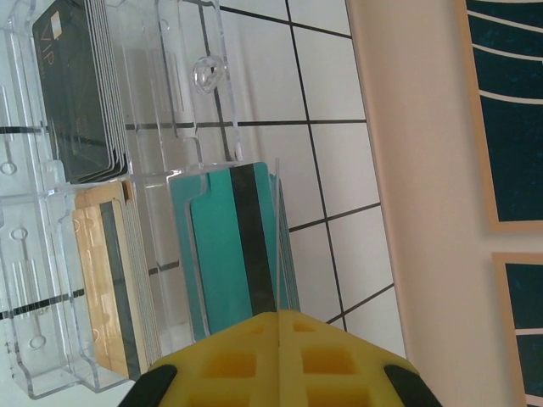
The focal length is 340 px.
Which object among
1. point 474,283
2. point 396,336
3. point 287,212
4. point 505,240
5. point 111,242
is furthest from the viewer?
point 396,336

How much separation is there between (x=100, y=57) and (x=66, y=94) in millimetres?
28

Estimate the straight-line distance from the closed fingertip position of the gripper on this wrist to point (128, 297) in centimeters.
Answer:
8.6

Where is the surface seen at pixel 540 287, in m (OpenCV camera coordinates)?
(0.257, 0.076, 0.317)

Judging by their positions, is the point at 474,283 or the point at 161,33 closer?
the point at 161,33

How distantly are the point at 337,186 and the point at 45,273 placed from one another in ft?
0.869

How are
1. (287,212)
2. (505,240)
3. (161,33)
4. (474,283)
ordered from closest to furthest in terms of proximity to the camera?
(161,33), (287,212), (505,240), (474,283)

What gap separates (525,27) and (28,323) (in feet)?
1.446

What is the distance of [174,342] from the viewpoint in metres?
0.233

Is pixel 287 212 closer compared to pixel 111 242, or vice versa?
pixel 111 242

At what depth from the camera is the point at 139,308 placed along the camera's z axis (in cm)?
14.8

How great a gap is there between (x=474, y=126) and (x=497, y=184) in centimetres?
6.2

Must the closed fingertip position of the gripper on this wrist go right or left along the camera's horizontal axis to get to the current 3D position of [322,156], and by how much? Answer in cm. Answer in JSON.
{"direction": "right", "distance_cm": 5.1}

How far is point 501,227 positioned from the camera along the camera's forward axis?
0.332 metres

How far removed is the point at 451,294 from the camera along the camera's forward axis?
0.377 metres

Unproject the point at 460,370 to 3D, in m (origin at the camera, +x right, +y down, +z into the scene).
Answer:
(0.218, 0.189, 0.382)

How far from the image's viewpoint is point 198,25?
265mm

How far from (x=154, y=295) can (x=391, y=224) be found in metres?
0.291

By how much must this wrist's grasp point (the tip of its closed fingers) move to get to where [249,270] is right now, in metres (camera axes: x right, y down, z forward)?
(-0.012, -0.006, 0.056)

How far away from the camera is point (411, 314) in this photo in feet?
1.346

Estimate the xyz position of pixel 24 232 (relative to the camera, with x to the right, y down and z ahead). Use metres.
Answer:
(-0.139, 0.014, 0.186)

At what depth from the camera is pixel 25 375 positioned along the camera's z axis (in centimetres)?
18.2

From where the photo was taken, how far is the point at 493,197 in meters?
0.334

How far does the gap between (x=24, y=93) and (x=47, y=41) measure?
1.72 inches

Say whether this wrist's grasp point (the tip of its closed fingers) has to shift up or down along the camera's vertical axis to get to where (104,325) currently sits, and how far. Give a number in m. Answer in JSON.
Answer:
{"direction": "down", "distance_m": 0.022}

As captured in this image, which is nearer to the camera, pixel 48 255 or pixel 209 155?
pixel 48 255

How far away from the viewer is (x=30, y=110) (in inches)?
7.57
